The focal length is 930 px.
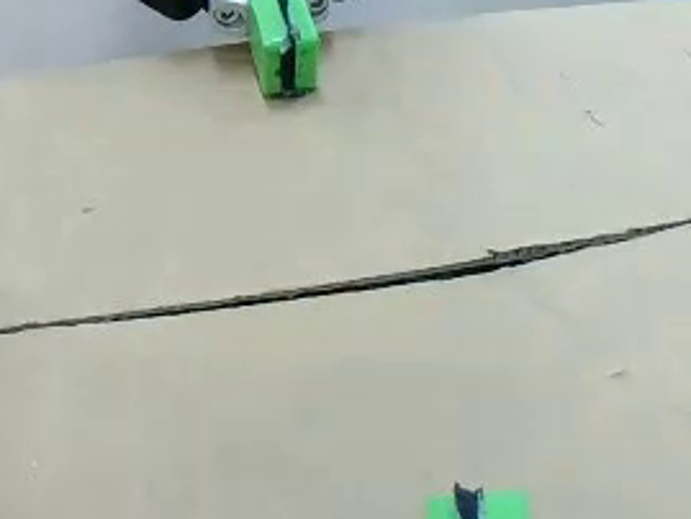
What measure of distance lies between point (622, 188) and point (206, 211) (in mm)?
111

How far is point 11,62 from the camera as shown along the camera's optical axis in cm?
53.4

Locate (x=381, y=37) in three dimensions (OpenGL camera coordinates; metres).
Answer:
(0.012, 0.075, -0.309)

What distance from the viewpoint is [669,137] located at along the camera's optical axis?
0.258 metres

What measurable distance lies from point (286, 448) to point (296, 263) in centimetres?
5.5

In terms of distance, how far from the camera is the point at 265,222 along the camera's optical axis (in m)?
0.240

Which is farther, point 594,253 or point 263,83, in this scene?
point 263,83

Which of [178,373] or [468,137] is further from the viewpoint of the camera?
[468,137]

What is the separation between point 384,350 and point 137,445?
0.058 m

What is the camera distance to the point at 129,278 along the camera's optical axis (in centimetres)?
22.8

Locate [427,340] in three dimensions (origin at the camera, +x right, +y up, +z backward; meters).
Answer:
(0.018, -0.018, -0.207)

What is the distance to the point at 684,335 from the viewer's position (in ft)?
0.664

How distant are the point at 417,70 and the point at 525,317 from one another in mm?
112

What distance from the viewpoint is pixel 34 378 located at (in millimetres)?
206

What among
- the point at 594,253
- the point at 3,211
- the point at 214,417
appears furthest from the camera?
the point at 3,211

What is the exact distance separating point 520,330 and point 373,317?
3.4 cm

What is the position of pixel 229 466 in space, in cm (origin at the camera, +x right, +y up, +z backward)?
(-2.4, -4.2, -18.6)

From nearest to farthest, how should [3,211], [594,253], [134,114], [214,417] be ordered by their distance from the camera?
[214,417] → [594,253] → [3,211] → [134,114]

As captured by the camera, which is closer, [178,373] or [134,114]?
[178,373]

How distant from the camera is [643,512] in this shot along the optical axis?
0.170m

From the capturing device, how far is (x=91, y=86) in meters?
0.299

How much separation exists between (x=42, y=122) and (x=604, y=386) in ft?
0.628

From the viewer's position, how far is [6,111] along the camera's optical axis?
29.3 cm
